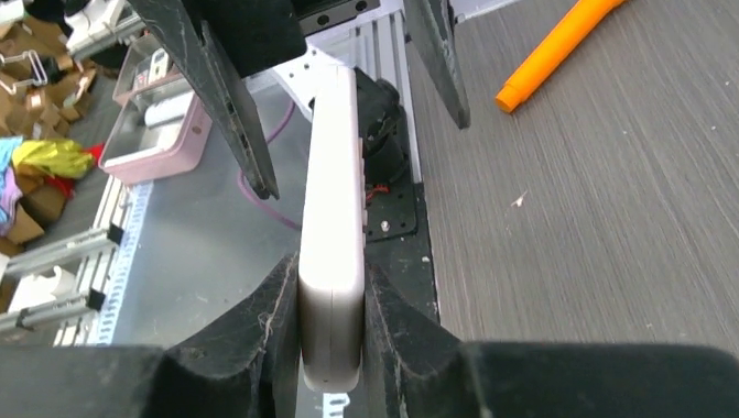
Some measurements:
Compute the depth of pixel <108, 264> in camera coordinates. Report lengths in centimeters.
about 73.5 cm
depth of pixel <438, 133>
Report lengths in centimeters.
about 60.5 cm
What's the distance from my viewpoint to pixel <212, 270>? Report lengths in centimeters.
about 63.5 cm
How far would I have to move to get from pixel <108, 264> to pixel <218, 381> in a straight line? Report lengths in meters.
about 0.804 m
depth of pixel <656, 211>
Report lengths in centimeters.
about 45.2 cm
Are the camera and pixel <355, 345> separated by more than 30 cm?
no
